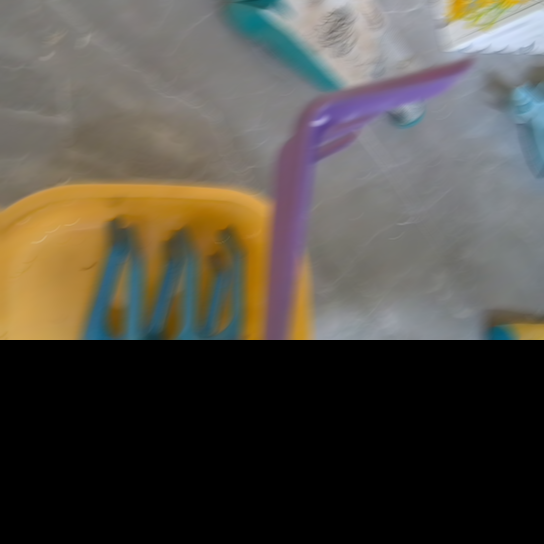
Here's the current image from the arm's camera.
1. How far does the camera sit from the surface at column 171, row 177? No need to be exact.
10 in.
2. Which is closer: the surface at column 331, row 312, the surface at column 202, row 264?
The surface at column 202, row 264.
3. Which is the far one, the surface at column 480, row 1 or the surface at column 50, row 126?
The surface at column 480, row 1.
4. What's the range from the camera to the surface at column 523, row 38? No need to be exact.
17 in.
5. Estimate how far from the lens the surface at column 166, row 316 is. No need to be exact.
9 in.
